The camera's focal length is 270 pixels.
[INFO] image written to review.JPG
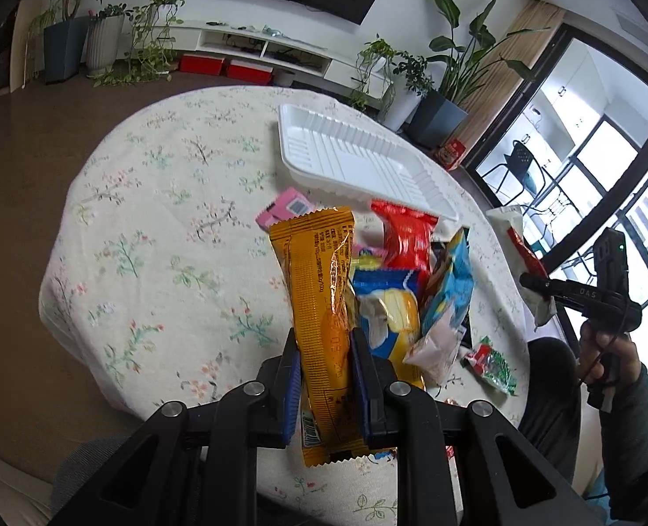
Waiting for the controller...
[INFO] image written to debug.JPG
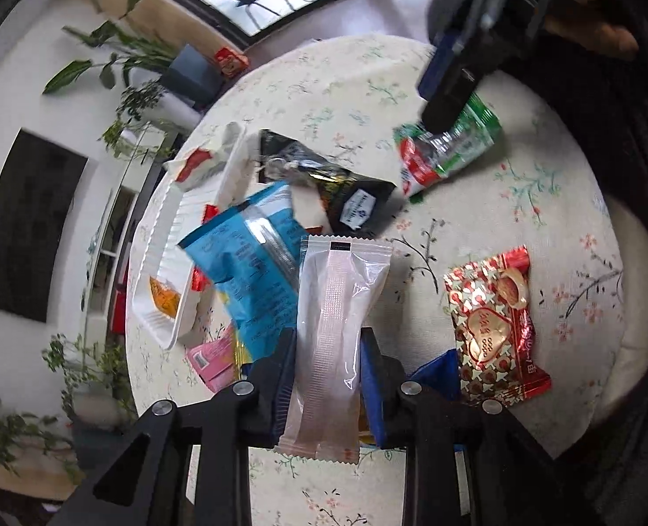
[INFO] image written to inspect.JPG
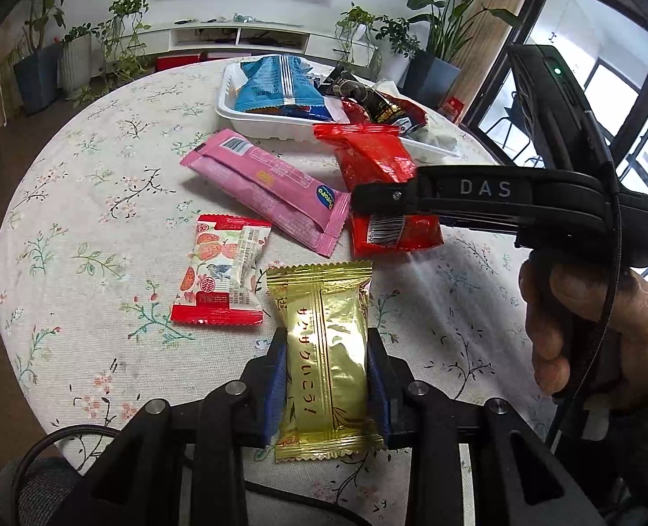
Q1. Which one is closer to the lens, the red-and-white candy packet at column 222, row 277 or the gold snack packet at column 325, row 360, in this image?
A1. the gold snack packet

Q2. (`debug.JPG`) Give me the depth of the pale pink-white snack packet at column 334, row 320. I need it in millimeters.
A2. 111 millimeters

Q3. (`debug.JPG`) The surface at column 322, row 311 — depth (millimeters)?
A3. 114 millimeters

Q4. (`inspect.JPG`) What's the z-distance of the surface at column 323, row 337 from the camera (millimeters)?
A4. 104 millimeters

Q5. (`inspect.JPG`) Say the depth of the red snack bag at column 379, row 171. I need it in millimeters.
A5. 162 millimeters

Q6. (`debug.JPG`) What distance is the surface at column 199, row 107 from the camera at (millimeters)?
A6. 2154 millimeters

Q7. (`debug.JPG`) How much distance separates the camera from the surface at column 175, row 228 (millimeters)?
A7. 370 millimeters

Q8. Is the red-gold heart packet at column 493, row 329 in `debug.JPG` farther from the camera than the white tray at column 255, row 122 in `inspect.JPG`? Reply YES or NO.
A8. NO

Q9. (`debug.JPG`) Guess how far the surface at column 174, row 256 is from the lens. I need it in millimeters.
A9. 347 millimeters

